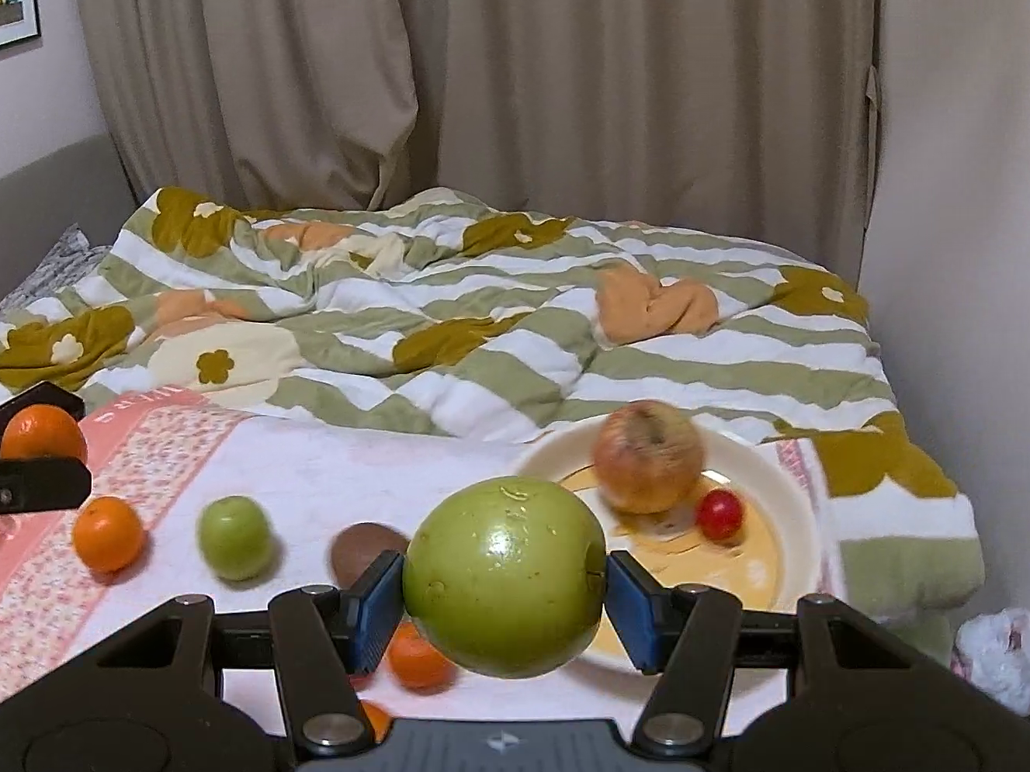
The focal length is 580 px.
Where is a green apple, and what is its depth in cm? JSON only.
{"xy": [505, 576], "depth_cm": 11.5}
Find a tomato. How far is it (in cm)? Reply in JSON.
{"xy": [720, 514], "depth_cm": 33.4}
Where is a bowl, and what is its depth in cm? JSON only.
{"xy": [800, 522], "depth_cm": 32.2}
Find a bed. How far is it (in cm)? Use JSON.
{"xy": [357, 393], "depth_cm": 81.4}
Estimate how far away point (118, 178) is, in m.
1.404
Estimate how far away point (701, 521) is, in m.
0.344
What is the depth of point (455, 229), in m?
1.201
